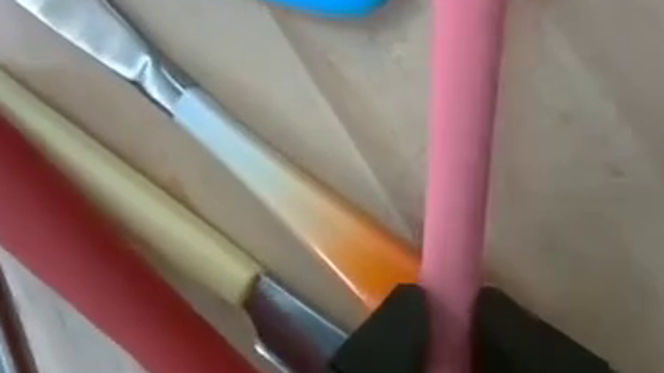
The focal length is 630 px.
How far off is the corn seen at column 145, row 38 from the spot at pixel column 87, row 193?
I can't find the corn in this picture.
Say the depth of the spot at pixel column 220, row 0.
approx. 150 millimetres
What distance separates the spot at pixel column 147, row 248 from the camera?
approx. 148 millimetres
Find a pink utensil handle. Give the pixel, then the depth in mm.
column 457, row 81, 118 millimetres
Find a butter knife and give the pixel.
column 116, row 45
